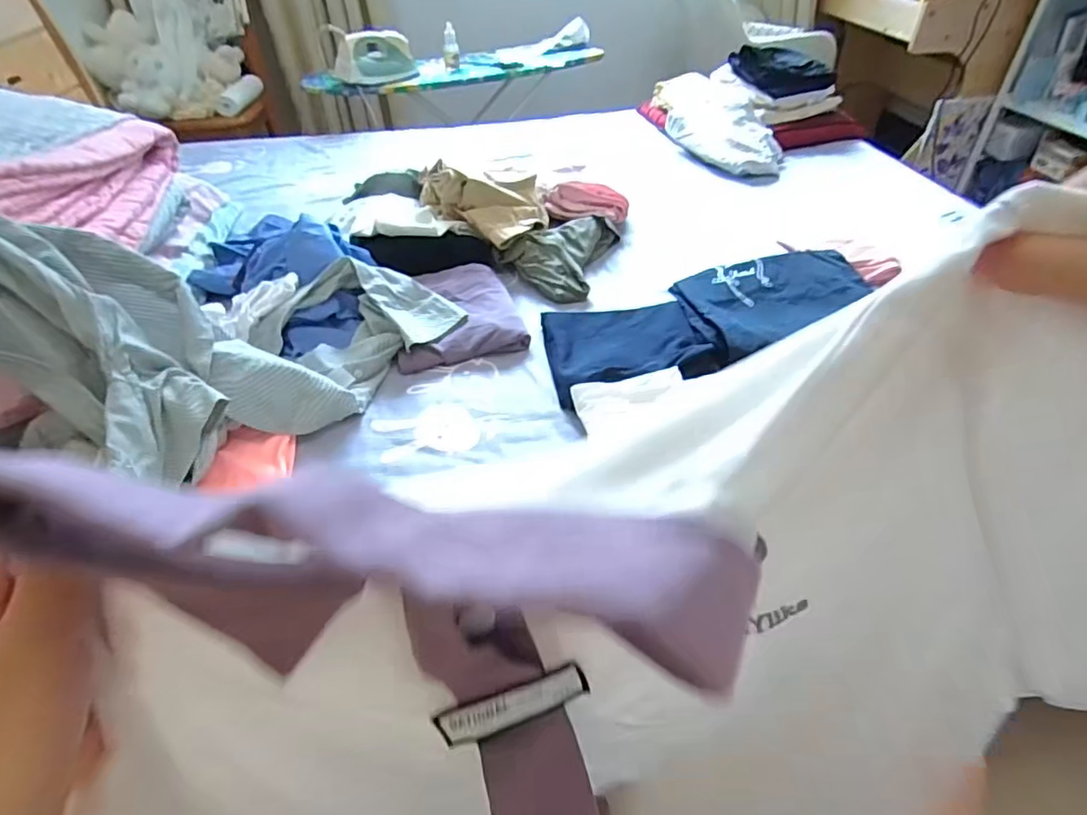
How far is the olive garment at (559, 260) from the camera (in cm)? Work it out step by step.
Edges: (499, 249), (610, 248)
Physical size ≈ 18.9 cm
Apparent size = √((610 − 499)² + (249 − 248)²) = 111 px
Focal length ≈ 570 px
Depth = focal length × physical size ÷ apparent size = 570 × 18.9 ÷ 111 = 97.1 cm
